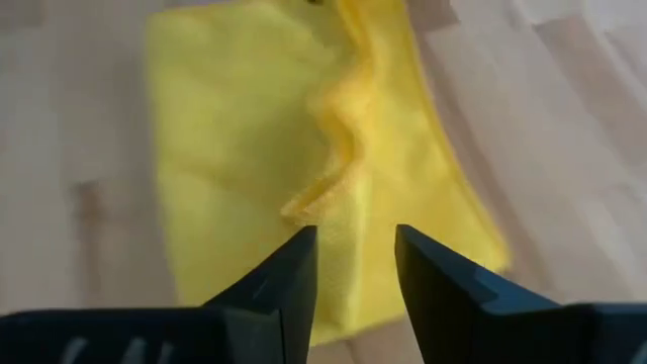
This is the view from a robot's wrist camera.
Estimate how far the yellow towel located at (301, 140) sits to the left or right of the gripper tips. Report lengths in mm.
Left by 26 mm
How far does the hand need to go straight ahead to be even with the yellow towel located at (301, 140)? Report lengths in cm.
9.1 cm
